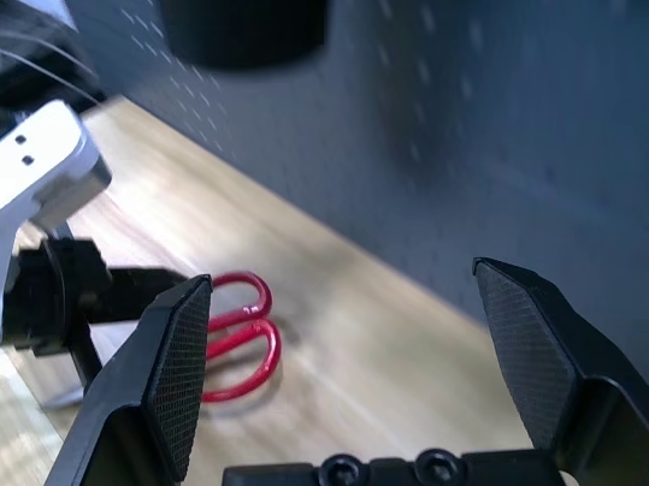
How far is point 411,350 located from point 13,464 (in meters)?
0.26

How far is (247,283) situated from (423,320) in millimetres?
127

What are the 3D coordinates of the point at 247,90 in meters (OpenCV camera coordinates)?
(-0.059, -0.116, 0.364)

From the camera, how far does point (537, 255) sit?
26.6 cm

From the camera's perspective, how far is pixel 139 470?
8.4 cm

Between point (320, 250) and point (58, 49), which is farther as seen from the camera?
point (58, 49)

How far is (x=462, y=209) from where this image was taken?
0.28 meters

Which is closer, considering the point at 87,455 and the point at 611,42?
the point at 87,455

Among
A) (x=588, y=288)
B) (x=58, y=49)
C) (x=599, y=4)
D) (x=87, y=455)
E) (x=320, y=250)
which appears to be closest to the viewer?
(x=87, y=455)

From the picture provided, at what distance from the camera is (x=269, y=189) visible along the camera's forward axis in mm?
428

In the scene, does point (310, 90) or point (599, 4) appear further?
point (310, 90)

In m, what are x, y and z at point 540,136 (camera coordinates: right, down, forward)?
(0.100, -0.049, 0.221)

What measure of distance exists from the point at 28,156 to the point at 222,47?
0.12 metres

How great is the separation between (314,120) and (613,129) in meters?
0.19

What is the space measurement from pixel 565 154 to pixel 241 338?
21.9cm

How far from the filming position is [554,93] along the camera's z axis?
0.669 ft

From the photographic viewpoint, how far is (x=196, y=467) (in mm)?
269

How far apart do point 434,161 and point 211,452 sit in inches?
8.45

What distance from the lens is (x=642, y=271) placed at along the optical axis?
226mm

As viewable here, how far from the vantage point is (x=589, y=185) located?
0.22 metres

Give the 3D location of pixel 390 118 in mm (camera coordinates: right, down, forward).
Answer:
(39, -73, 280)

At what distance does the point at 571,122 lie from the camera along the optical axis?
0.21 metres

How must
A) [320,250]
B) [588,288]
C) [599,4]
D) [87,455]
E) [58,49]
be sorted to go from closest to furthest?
1. [87,455]
2. [599,4]
3. [588,288]
4. [320,250]
5. [58,49]
